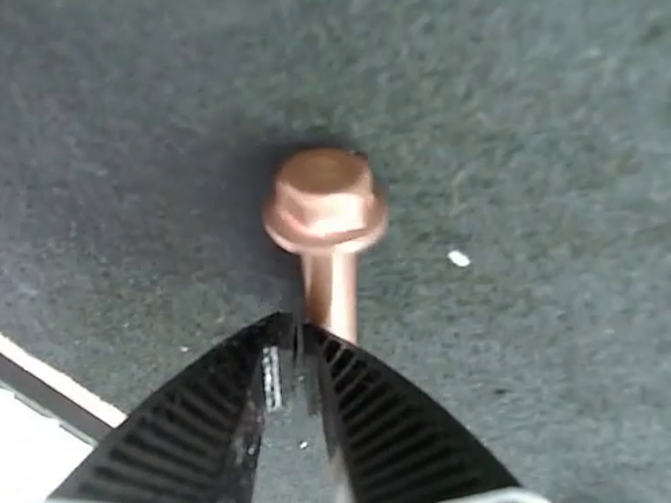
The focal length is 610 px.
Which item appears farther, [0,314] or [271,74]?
[0,314]

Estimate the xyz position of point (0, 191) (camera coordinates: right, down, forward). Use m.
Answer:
(-0.074, -0.013, 0.133)

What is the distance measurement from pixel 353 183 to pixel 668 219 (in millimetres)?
54

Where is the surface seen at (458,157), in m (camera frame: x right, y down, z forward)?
(0.021, -0.016, 0.106)

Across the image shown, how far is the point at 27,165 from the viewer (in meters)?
0.128

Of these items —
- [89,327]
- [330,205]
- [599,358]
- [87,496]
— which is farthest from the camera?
[89,327]

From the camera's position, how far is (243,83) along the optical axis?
0.347 feet

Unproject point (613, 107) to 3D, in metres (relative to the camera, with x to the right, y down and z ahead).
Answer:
(0.044, -0.023, 0.096)

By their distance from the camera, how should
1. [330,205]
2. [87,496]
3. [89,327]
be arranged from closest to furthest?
[87,496]
[330,205]
[89,327]

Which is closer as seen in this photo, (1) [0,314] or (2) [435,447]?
(2) [435,447]

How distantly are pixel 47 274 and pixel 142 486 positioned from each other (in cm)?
8.0

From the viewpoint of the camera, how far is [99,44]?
10.7cm

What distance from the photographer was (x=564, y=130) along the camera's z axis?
10.0cm

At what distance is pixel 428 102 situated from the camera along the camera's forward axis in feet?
0.332

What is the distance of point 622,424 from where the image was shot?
0.139m

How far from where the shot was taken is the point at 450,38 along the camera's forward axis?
9.4 centimetres

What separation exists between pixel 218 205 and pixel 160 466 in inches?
2.11

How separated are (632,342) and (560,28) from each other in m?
0.066

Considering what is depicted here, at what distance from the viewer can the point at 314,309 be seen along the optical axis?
122 mm

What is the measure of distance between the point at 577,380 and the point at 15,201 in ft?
0.424

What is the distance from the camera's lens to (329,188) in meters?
0.102
